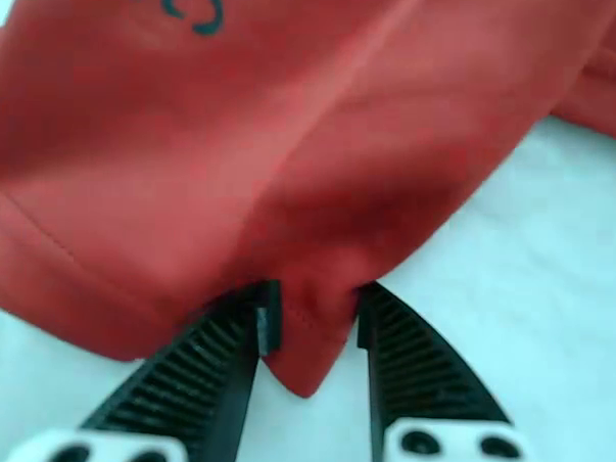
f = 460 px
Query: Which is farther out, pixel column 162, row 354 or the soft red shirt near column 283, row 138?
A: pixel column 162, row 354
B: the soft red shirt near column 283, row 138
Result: B
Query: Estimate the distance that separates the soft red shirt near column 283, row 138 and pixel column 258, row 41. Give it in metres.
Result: 0.026 m.
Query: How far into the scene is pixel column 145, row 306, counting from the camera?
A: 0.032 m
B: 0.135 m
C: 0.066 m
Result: B
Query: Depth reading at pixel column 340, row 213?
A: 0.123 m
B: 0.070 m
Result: A
